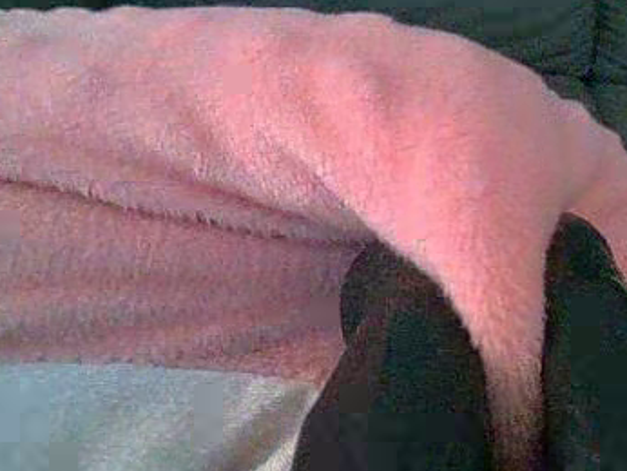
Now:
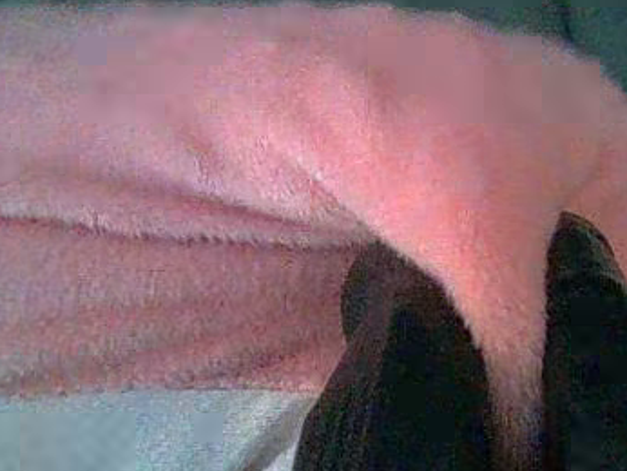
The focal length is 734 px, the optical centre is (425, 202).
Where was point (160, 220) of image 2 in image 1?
moved
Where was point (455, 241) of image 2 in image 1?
moved
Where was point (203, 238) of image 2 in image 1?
moved
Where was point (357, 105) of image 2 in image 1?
moved
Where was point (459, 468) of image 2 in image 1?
on the gripper
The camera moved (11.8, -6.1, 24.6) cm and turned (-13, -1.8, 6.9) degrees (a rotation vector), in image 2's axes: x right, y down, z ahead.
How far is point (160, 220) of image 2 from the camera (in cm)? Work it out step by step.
Same point in image 1: it moved, so can't triangulate
Depth: about 9.2 cm
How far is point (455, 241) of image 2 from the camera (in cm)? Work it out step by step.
Same point in image 1: it moved, so can't triangulate
Depth: about 7.0 cm
